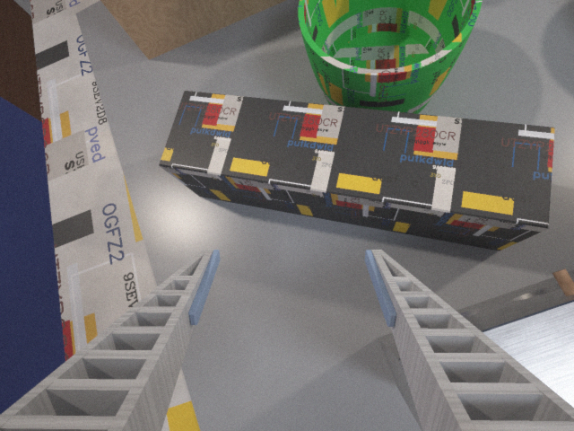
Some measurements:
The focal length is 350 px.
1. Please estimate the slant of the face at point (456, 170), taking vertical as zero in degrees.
90 degrees
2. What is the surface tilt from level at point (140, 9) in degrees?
90 degrees
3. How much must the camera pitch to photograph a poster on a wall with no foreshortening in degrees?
71 degrees
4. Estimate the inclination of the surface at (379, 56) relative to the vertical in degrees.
90 degrees
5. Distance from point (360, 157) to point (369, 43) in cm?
13.6 centimetres
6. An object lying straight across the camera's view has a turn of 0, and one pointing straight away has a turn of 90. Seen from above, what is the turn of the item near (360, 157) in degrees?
14 degrees
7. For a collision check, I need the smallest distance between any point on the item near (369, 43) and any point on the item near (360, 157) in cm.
1.3 centimetres
